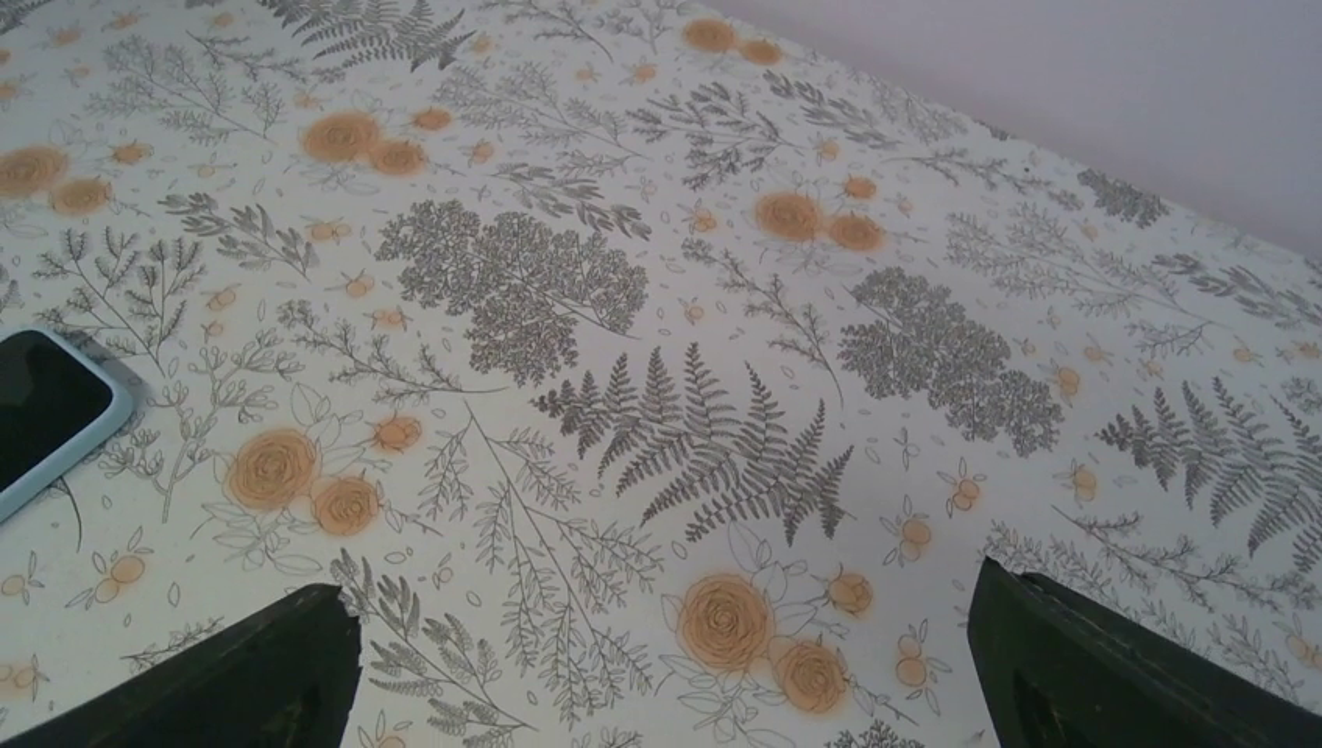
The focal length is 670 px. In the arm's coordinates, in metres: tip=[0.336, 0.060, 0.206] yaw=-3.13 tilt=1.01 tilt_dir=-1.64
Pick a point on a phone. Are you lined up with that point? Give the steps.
Phone: at (66, 405)
Where the gripper would land if lowered vertically: (624, 732)
Offset right in the image ≈ -0.259 m
Offset up in the image ≈ 0.127 m
Image right, in the arm's axes = (cos(yaw), sin(yaw)) = (cos(-3.13), sin(-3.13)) = (-1.000, -0.012)
Image up, in the arm's axes = (-sin(yaw), cos(yaw)) = (0.012, -1.000)
Move = offset right · image right + offset up · image up = -0.259 · (-1.000, -0.012) + 0.127 · (0.012, -1.000) = (0.261, -0.124) m
Target = tip + move = (0.336, 0.060) + (0.261, -0.124) = (0.597, -0.064) m
Distance to move = √(0.261² + (-0.124)²) = 0.289 m
Lined up (within 0.02 m)? 0.289 ≥ 0.02, so no
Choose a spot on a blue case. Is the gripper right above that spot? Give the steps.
Blue case: at (56, 463)
Where the gripper would land if lowered vertically: (624, 732)
Offset right in the image ≈ -0.254 m
Offset up in the image ≈ 0.101 m
Image right, in the arm's axes = (cos(yaw), sin(yaw)) = (cos(-3.13), sin(-3.13)) = (-1.000, -0.012)
Image up, in the arm's axes = (-sin(yaw), cos(yaw)) = (0.012, -1.000)
Move = offset right · image right + offset up · image up = -0.254 · (-1.000, -0.012) + 0.101 · (0.012, -1.000) = (0.255, -0.098) m
Target = tip + move = (0.336, 0.060) + (0.255, -0.098) = (0.591, -0.038) m
Distance to move = √(0.255² + (-0.098)²) = 0.273 m
Lined up (within 0.02 m)? 0.273 ≥ 0.02, so no
